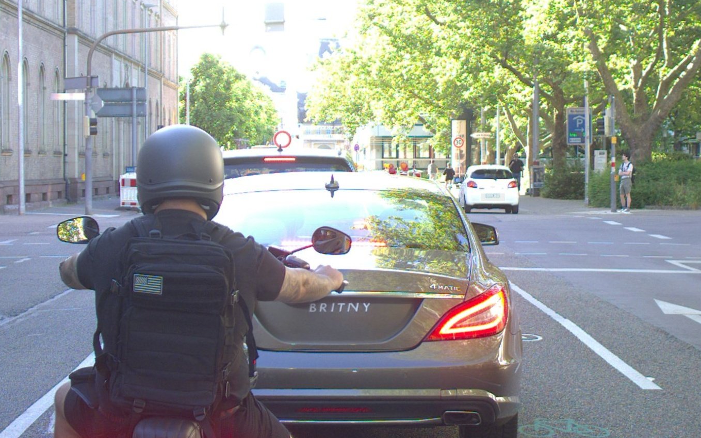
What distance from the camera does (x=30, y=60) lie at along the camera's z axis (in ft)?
168

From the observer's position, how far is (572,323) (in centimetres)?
1645

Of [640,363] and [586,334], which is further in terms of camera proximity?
[586,334]

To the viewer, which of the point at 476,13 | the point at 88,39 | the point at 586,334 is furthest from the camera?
the point at 476,13

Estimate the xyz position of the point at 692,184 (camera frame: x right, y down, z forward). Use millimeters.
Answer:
(10374, -1031, 53652)

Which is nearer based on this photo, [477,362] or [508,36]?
[477,362]

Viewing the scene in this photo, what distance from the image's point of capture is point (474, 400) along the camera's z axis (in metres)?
8.00

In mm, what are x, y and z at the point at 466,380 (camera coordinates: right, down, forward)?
(518, 720, 7936)

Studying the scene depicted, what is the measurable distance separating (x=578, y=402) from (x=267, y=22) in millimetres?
41237

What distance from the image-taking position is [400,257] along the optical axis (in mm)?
8100

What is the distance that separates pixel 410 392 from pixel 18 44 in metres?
42.9

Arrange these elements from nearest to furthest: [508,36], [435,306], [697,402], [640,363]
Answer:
[435,306], [697,402], [640,363], [508,36]

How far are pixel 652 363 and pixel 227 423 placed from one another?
8.89 m

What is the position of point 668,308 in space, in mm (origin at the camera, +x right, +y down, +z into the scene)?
(3309, 931, 18452)

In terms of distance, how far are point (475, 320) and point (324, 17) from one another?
44038 mm

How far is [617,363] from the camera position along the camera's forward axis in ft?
43.9

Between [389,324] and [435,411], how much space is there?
0.44 meters

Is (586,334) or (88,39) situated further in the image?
(88,39)

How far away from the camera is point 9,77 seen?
4818 cm

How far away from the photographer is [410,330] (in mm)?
7998

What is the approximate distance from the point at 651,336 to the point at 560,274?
8299 mm

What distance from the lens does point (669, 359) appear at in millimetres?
13664

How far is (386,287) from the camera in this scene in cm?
796
